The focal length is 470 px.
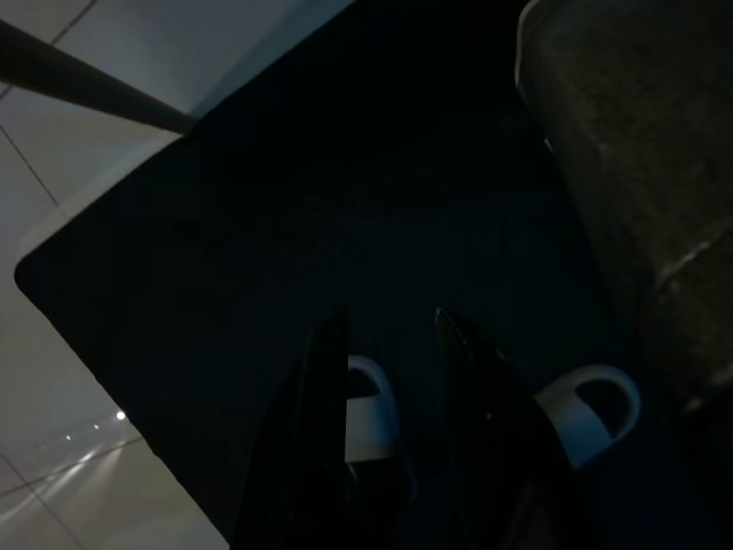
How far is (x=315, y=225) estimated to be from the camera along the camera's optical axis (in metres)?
0.497

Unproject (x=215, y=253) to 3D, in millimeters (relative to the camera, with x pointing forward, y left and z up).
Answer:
(535, 177, 23)

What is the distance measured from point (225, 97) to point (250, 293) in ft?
0.696

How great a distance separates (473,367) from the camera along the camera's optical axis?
8.2cm

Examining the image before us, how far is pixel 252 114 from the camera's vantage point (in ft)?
1.578

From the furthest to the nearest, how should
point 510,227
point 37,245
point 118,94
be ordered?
point 37,245, point 510,227, point 118,94

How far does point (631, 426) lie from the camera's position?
465 mm

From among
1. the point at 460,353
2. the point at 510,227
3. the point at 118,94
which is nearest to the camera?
the point at 460,353

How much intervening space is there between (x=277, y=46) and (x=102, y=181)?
0.273 metres

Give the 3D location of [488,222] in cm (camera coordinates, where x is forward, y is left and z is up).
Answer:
(45.7, -11.5, 4.9)

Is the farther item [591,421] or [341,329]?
[591,421]

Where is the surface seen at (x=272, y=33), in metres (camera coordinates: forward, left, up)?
(0.446, 0.094, 0.230)

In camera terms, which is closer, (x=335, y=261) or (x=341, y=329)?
(x=341, y=329)

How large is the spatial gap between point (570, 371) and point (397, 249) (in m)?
0.214

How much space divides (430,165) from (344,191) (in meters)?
0.092

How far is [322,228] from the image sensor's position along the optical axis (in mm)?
497

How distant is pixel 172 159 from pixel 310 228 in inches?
6.94

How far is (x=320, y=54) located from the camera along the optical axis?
0.450 metres

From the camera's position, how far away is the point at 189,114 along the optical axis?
19.35 inches

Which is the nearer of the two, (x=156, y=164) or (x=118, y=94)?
(x=118, y=94)

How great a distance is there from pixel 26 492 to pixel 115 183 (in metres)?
0.589

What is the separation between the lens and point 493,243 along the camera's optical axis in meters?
0.461

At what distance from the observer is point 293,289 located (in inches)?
20.49
